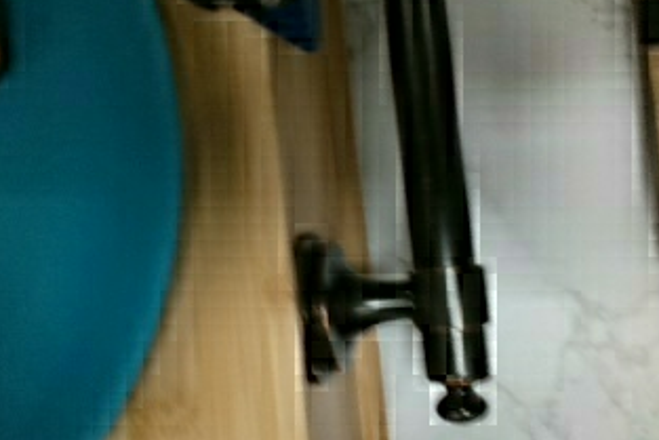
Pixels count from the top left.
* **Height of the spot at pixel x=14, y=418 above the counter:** 14 cm
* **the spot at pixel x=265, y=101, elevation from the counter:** 13 cm
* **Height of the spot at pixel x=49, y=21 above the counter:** 14 cm
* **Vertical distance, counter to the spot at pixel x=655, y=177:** 0 cm
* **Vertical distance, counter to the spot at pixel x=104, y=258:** 14 cm
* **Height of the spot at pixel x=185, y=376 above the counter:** 13 cm
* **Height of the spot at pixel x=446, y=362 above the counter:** 9 cm
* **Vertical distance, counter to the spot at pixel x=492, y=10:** 0 cm
